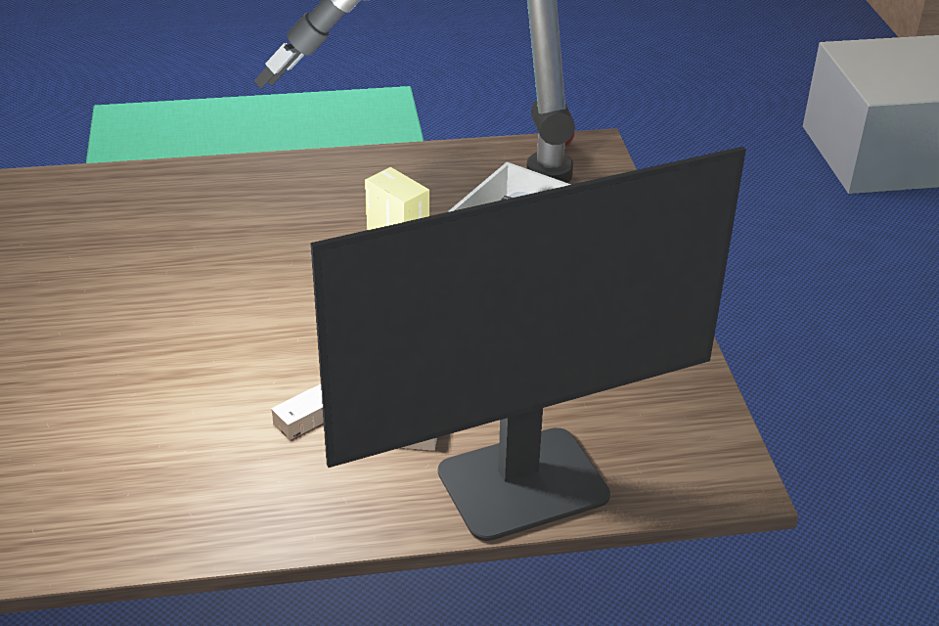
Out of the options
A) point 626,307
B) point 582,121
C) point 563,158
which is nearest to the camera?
point 626,307

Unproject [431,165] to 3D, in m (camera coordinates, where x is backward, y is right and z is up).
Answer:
(-2.634, -0.075, 0.293)

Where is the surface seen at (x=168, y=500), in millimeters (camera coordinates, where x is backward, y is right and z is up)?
(-1916, -435, -271)

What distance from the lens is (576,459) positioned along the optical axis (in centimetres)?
198.1

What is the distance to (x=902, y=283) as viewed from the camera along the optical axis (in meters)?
3.697

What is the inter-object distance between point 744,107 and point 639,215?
2.884m

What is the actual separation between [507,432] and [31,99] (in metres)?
3.086

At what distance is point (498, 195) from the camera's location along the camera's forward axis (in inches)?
98.91

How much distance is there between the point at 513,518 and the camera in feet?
6.185

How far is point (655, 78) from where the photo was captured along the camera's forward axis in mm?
4600

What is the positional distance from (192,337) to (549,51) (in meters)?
0.823

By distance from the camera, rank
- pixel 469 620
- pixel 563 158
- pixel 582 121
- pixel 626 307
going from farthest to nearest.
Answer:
1. pixel 582 121
2. pixel 469 620
3. pixel 563 158
4. pixel 626 307

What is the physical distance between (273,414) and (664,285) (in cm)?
63.6

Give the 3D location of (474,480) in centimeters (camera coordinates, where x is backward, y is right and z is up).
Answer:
(-194.3, 0.8, -24.6)

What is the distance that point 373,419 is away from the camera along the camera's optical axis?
68.65 inches

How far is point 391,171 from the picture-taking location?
231.6 cm

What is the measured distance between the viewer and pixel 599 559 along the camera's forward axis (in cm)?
289.1

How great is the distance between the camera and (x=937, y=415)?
10.742 feet

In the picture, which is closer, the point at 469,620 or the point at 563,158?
the point at 563,158

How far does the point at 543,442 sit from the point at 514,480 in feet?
0.304

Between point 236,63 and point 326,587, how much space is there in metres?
2.389

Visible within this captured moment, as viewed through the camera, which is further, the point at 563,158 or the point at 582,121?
the point at 582,121

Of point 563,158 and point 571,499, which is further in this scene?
point 563,158
